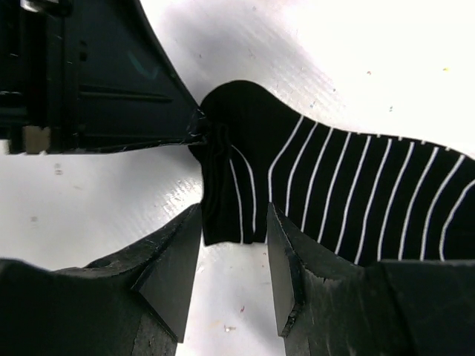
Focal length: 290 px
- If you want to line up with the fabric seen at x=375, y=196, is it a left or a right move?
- Right, I think.
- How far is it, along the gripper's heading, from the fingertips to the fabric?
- Roughly 1.7 cm.
